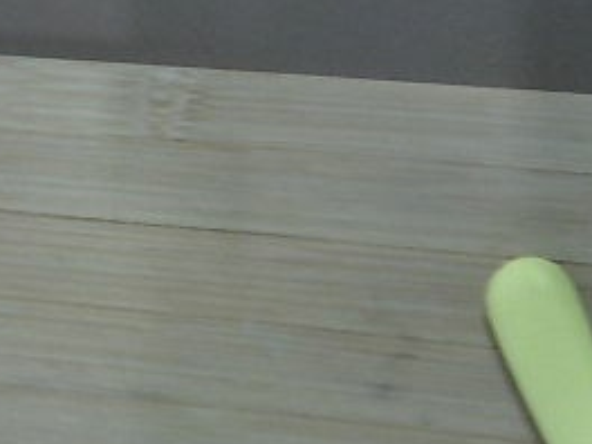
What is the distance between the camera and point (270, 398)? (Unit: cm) The camera is 27.2 centimetres from point (270, 398).
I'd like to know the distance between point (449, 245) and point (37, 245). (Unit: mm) Around 109 millimetres, point to point.
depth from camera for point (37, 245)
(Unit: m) That's 0.282 metres.
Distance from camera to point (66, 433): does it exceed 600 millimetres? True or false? False.
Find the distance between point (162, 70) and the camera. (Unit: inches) Estimated at 10.8 inches.
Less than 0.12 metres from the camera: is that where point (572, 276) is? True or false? False.
